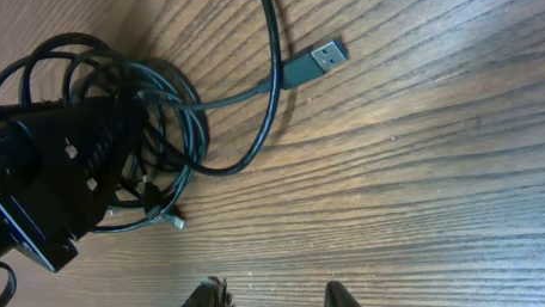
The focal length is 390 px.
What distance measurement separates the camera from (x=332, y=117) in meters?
0.195

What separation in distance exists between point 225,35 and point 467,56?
0.414 ft

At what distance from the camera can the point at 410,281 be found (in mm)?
200

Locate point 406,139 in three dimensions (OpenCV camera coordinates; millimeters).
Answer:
(62, -7, 177)

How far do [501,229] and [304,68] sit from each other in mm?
116

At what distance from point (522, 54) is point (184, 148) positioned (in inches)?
7.83

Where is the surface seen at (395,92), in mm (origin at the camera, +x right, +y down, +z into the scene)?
(55, -27, 173)

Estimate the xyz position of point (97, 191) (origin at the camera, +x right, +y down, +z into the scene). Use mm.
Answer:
(-94, 20, 209)

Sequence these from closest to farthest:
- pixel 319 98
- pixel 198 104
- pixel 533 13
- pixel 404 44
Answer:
pixel 533 13 → pixel 404 44 → pixel 319 98 → pixel 198 104

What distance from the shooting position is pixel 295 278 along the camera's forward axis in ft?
0.816

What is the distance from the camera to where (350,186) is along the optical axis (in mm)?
202

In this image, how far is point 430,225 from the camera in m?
0.183

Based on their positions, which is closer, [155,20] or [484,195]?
[484,195]

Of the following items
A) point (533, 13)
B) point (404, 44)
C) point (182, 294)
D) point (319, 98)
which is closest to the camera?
point (533, 13)

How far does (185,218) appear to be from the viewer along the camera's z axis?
0.296m

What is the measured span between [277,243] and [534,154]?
5.95 inches

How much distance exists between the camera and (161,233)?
322 mm

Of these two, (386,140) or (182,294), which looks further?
(182,294)

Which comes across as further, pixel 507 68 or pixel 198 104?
pixel 198 104

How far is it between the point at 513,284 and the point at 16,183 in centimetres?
22.4

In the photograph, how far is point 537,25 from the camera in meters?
0.136

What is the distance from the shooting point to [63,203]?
189 millimetres

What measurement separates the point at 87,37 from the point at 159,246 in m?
0.174
